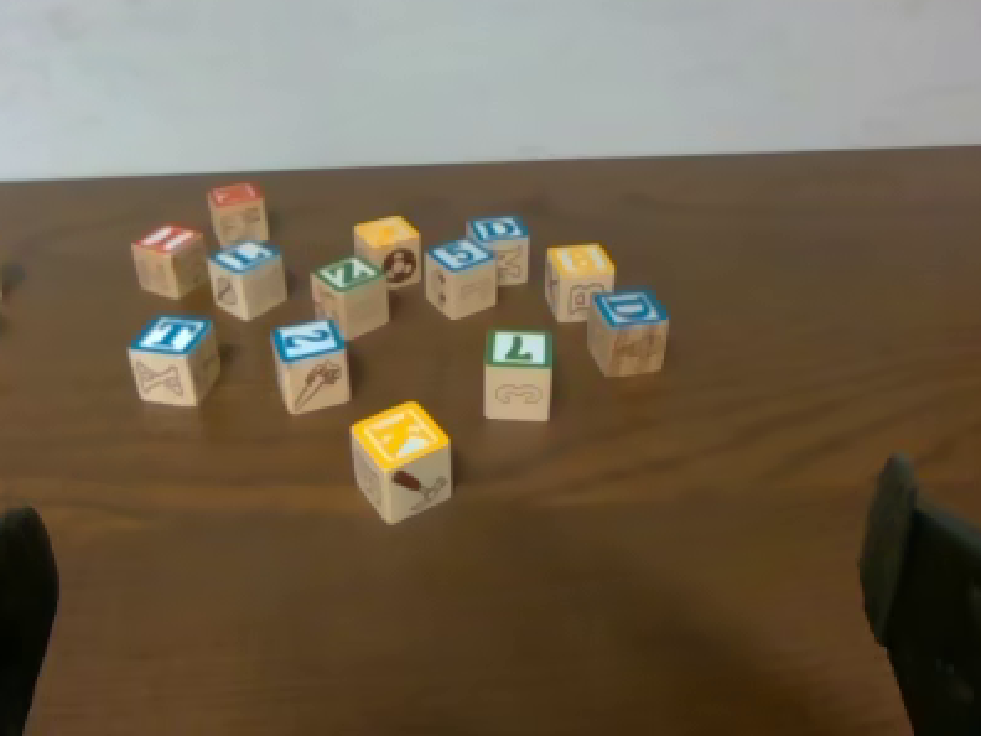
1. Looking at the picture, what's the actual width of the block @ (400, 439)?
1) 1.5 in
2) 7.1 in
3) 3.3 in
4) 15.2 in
1
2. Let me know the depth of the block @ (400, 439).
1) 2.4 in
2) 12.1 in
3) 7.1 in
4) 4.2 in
2
